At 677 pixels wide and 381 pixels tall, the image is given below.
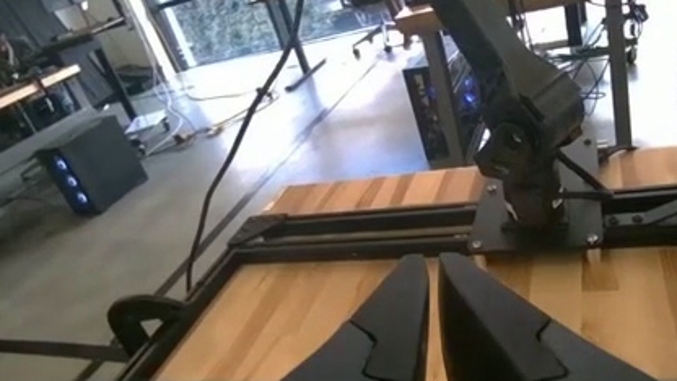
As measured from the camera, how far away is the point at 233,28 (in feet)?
16.62

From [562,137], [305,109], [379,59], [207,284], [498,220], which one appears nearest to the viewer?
[562,137]

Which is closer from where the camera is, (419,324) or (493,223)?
(419,324)

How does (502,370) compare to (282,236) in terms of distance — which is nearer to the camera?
(502,370)

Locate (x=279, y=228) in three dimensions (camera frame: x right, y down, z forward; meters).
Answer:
(-0.074, 0.049, 0.687)

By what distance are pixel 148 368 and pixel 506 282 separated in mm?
361

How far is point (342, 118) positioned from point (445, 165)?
4.089 ft

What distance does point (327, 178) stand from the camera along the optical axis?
2.85 metres

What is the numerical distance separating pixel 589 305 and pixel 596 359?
16.25 inches

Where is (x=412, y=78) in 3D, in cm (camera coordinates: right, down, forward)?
(34.8, -51.8, 242.0)

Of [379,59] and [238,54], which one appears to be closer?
[379,59]

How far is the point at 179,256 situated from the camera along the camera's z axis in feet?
8.70

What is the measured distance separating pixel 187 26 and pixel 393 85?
7.914 feet

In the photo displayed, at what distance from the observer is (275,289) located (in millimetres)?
604

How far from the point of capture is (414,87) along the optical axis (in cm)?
243.3

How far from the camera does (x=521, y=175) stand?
0.47 meters

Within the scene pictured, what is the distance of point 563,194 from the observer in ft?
1.62

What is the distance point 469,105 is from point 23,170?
340.8 centimetres

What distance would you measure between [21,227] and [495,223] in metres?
4.02

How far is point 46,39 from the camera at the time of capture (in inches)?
152.30

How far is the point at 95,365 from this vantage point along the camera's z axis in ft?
6.79

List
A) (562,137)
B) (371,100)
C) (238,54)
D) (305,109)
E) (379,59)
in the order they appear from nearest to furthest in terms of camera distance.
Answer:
(562,137)
(371,100)
(305,109)
(379,59)
(238,54)

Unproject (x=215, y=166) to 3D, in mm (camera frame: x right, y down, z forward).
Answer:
(-812, -159, 3621)
